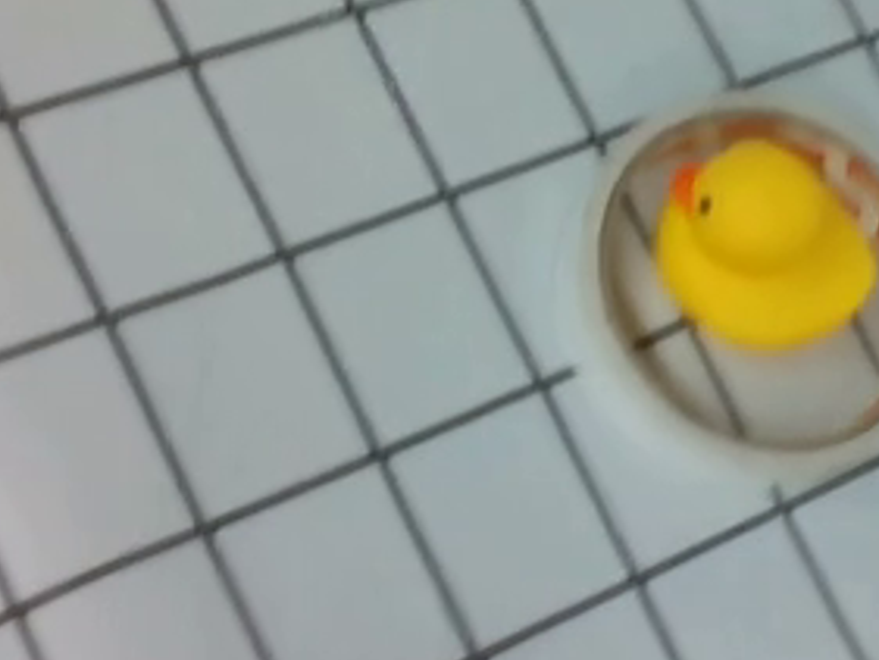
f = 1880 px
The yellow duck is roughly 4.3 cm across.
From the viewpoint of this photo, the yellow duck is 40.9 cm away.
